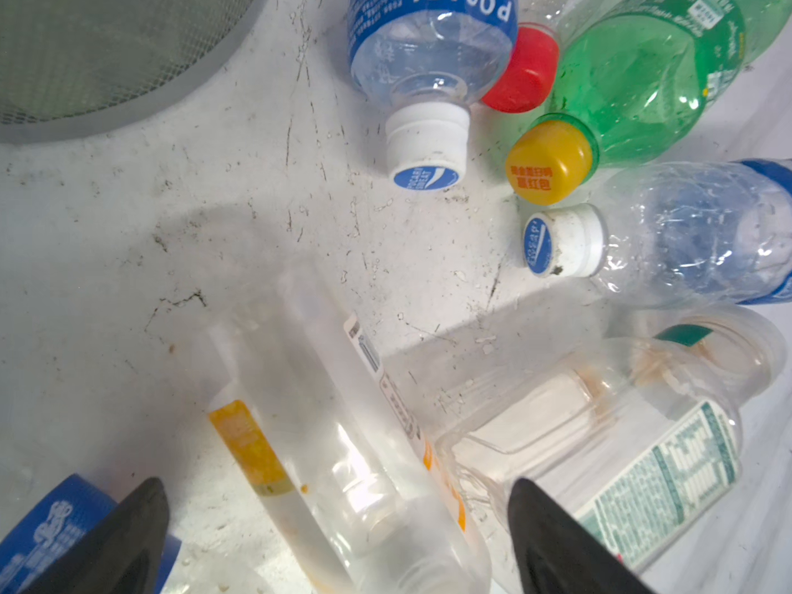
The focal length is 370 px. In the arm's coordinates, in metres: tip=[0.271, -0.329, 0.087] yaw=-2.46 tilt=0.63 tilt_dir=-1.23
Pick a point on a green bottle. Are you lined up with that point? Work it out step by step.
Green bottle: pixel (653, 63)
Going straight down, the gripper lands at: (332, 480)
Offset right in the image ≈ 0.127 m
Offset up in the image ≈ 0.139 m
Image right, in the arm's axes = (cos(yaw), sin(yaw)) = (cos(-2.46), sin(-2.46)) = (-0.777, -0.630)
Image up, in the arm's axes = (-sin(yaw), cos(yaw)) = (0.630, -0.777)
Move = offset right * image right + offset up * image up = 0.127 * (-0.777, -0.630) + 0.139 * (0.630, -0.777) = (-0.011, -0.188) m
New position = tip + move = (0.271, -0.329) + (-0.011, -0.188) = (0.260, -0.517) m
Distance to move = sqrt((-0.011)^2 + (-0.188)^2) = 0.188 m
Lined up (within 0.02 m)? 0.188 >= 0.02, so no
